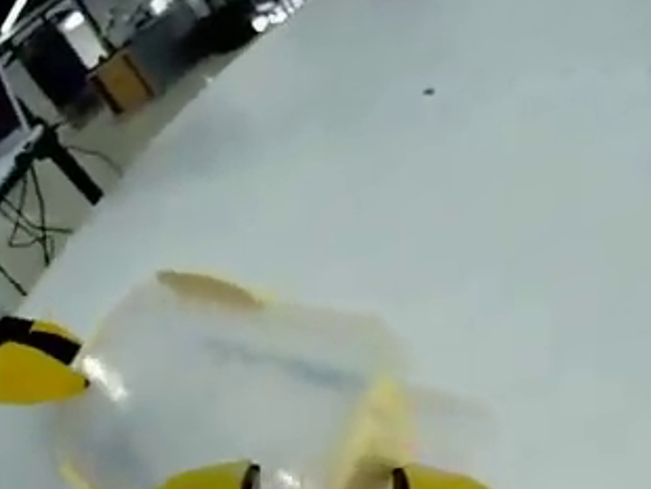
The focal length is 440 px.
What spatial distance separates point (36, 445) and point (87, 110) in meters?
5.54

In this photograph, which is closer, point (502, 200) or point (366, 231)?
point (502, 200)

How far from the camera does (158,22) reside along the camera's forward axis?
4426 millimetres

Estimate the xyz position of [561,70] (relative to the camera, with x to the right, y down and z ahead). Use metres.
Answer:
(0.202, -0.153, 0.324)

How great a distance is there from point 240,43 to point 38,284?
4647mm

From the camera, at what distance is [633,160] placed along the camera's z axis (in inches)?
8.95

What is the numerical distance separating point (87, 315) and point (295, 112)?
0.31m

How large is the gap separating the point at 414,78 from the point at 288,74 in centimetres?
24.3

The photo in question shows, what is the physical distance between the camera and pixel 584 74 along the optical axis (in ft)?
1.01

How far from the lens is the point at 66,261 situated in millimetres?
536

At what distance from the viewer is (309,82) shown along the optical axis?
0.54 meters

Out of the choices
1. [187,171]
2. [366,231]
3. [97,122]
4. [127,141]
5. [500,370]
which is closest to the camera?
[500,370]

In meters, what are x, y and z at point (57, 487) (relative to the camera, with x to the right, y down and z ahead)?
(-0.203, 0.181, 0.254)

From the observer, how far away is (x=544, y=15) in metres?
0.41

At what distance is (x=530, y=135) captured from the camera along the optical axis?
28.5 centimetres

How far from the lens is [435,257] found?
25.1cm

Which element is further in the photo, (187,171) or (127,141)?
(127,141)

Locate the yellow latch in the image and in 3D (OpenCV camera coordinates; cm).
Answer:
(360, 466), at (1.0, 6.3, 11.5)
